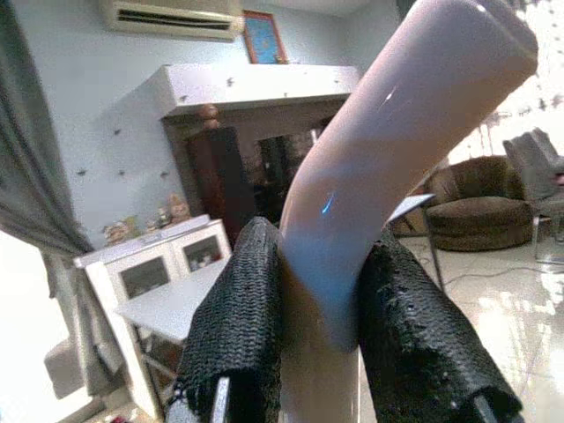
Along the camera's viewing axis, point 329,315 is 76 millimeters out.
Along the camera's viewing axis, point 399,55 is 63 millimeters out.
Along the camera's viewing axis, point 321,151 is 71 millimeters out.
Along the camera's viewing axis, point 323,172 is 69 millimeters out.
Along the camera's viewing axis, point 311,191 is 70 millimeters out.
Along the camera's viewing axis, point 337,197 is 68 millimeters out.
